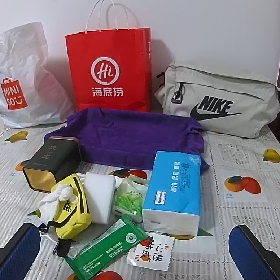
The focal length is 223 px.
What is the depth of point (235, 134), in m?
0.587
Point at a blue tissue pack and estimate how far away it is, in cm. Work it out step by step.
Pixel: (174, 192)
Endpoints: (146, 191), (200, 196)
Size in the image = sqrt((200 - 146)**2 + (196 - 191)**2) = 54 px
Actual size ~ 8.6 cm
Distance = focal length * actual size / size in the image = 223 * 8.6 / 54 = 35.5 cm
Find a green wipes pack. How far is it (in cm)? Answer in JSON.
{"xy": [107, 250], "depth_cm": 31.7}
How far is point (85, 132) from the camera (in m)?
0.615
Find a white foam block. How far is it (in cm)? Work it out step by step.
Pixel: (100, 192)
Endpoints: (92, 220), (102, 174)
Size in the image = sqrt((102 - 92)**2 + (220 - 174)**2) = 47 px
Actual size ~ 7.7 cm
Distance = focal length * actual size / size in the image = 223 * 7.7 / 47 = 36.5 cm
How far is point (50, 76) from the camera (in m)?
0.609
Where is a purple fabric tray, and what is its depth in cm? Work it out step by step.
Pixel: (130, 140)
Endpoints: (50, 132), (204, 146)
Size in the image = sqrt((204 - 50)**2 + (146 - 132)**2) = 155 px
Actual size ~ 38.1 cm
Distance = focal length * actual size / size in the image = 223 * 38.1 / 155 = 54.8 cm
